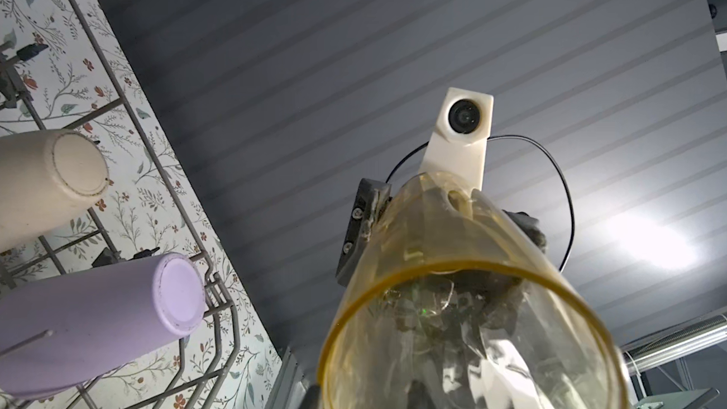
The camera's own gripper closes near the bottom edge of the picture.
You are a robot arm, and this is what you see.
Prompt: lateral offset of the beige plastic tumbler seen at (x=9, y=187) from the end effector's fingertips. Report lengths in inches.
Response: 9.1 inches left

Prompt: lateral offset of the smaller-looking lilac cup seen at (x=113, y=310) from the end effector's fingertips. Report lengths in inches.
Response: 6.9 inches left

Prompt: In the approach direction, what's the distance between the fingertips and the smaller-looking lilac cup seen at (x=113, y=310) in inches?
Response: 5.6 inches

Prompt: please estimate depth for the beige plastic tumbler seen at (x=9, y=187)
Report lengths in inches.
Response: 9.7 inches

